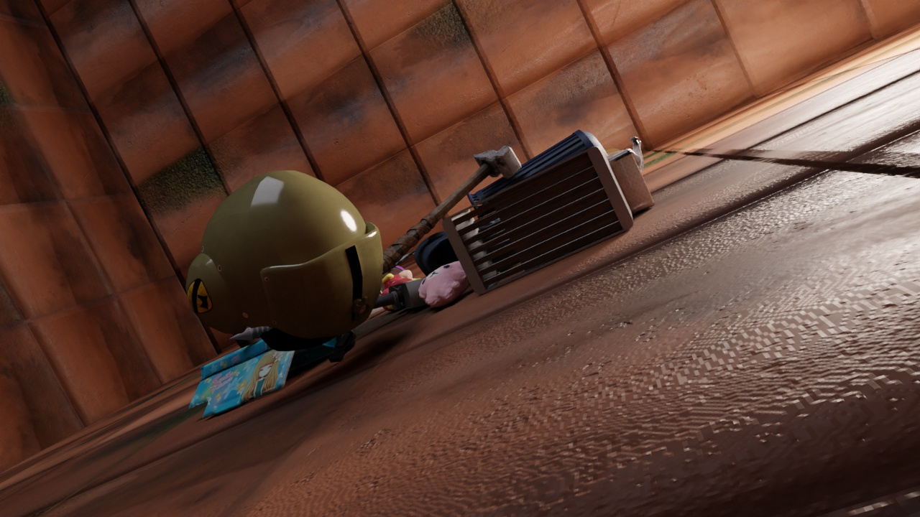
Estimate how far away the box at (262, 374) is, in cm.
103.3
